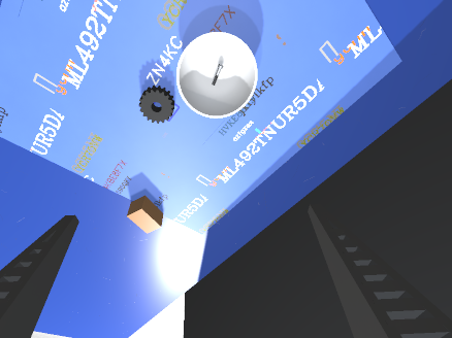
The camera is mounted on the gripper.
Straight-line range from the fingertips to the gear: 23.3 centimeters.
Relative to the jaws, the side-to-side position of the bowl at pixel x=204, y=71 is 0.4 centimeters to the right.
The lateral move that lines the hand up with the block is 9.6 centimeters to the left.
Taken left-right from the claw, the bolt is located 1.9 centimeters to the right.
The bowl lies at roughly 28.8 centimeters from the camera.
